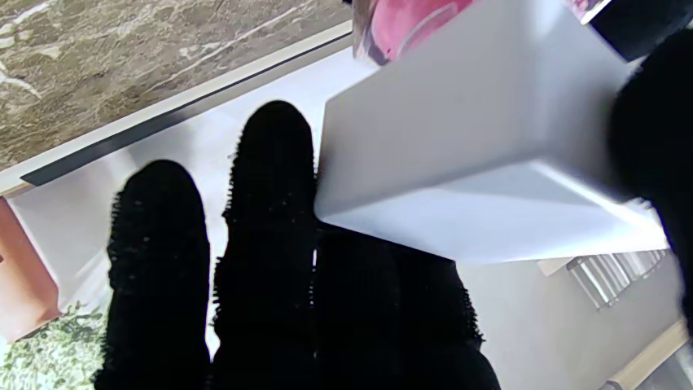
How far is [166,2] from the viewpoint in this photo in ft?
1.186

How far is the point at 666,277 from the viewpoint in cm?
69.5

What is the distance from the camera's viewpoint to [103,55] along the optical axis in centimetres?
38.2

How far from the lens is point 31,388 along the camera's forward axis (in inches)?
19.90

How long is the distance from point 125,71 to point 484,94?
0.429 meters

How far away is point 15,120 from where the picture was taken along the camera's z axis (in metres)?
0.399

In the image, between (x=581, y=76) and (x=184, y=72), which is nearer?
(x=581, y=76)

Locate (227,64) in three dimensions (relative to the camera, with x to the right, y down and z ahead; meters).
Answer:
(-0.131, -0.144, 0.510)

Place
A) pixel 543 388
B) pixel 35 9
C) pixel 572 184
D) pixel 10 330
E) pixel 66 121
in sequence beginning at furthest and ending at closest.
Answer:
pixel 543 388 > pixel 10 330 > pixel 66 121 > pixel 35 9 > pixel 572 184

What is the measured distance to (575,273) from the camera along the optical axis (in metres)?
0.658

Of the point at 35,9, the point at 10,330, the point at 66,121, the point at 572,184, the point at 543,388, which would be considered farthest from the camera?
the point at 543,388

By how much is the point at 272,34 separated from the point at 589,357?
0.624 meters

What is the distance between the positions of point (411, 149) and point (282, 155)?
0.033 meters

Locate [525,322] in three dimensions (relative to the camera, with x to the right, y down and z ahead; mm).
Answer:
(262, 186, 630)

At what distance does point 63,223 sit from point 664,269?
0.878 metres

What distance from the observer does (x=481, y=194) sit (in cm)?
7.5

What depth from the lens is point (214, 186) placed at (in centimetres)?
60.3

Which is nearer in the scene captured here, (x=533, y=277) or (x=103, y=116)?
(x=103, y=116)

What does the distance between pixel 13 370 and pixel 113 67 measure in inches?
14.50

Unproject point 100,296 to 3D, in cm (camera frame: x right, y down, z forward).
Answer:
(-29.7, 12.4, 54.2)

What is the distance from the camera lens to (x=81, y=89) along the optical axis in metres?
0.411

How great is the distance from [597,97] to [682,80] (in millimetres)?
12

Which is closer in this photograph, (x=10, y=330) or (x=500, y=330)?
(x=10, y=330)
